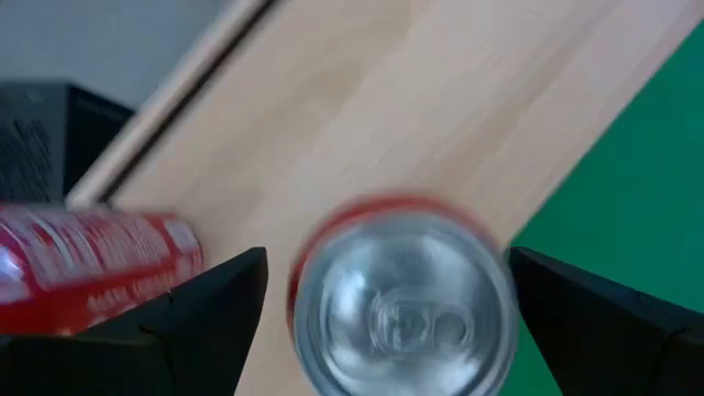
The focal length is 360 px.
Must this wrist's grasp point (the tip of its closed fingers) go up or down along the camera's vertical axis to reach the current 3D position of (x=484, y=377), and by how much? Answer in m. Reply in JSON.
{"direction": "down", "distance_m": 0.027}

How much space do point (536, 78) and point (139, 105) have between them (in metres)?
1.22

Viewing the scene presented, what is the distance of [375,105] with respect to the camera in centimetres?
21.7

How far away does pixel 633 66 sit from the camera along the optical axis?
8.40 inches

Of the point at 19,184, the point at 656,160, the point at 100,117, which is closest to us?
the point at 656,160

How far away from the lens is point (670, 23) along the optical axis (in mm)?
214

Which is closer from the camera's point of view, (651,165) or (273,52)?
(273,52)

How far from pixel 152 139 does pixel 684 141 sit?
1.271ft

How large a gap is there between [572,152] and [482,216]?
0.07m

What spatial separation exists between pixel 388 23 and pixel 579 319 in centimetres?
19.8

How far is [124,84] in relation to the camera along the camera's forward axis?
1.12 meters

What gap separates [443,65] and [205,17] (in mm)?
1150

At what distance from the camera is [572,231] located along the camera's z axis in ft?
0.85

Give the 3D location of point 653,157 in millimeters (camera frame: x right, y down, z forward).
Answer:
(220, -32, 259)

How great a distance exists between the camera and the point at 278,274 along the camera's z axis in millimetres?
216

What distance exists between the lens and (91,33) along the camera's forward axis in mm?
1129

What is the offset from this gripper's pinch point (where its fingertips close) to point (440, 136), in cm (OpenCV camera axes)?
(4.1, -5.8, 10.6)

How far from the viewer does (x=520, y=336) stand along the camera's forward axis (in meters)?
0.26

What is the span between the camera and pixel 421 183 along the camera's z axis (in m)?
0.21

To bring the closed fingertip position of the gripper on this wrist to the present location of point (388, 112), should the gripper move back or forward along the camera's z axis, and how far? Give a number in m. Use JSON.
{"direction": "forward", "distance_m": 0.107}

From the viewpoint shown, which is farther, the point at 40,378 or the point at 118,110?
the point at 118,110

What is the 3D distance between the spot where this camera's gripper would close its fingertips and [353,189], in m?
0.11

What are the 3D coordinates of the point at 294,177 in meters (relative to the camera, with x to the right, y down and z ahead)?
(-0.037, -0.015, 0.218)

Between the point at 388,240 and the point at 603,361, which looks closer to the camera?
the point at 603,361

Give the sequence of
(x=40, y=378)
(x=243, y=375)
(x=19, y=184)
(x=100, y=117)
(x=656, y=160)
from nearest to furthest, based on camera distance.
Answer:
1. (x=40, y=378)
2. (x=243, y=375)
3. (x=656, y=160)
4. (x=19, y=184)
5. (x=100, y=117)

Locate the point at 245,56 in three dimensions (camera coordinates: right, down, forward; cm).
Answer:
(-6.9, -9.2, 22.4)

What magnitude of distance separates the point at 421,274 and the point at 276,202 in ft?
0.46
